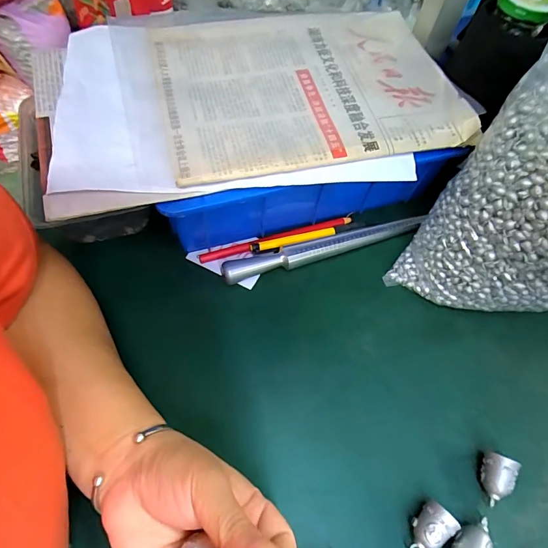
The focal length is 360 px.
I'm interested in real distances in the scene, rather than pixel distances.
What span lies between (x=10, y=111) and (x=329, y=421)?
5.388ft

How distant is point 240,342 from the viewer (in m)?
0.33

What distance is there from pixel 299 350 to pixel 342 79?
0.25 meters

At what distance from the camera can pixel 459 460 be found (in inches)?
11.55

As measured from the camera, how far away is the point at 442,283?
0.33m

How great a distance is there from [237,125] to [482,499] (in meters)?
0.35

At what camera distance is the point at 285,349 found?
329 millimetres

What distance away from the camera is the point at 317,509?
26.9cm

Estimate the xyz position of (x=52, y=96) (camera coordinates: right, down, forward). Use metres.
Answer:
(-0.192, -0.154, 0.309)

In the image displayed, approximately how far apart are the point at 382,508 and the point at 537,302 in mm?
200

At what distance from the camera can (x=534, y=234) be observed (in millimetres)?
252

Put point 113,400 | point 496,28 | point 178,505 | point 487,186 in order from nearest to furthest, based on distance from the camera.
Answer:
point 178,505 < point 113,400 < point 487,186 < point 496,28

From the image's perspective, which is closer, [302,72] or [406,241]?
[302,72]

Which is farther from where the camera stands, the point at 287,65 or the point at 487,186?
the point at 287,65

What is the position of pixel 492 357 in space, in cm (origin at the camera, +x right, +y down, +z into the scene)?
(19.7, 7.5, 33.1)

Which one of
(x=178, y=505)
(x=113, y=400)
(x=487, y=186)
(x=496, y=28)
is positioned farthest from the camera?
(x=496, y=28)

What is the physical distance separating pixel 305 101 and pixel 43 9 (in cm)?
173.6

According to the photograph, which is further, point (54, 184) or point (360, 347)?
point (360, 347)

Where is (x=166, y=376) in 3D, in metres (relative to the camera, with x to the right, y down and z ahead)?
(-0.093, 0.088, 0.310)

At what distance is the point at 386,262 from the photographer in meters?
0.37

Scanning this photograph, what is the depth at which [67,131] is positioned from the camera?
0.29m

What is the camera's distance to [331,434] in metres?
0.29

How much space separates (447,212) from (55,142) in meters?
0.33
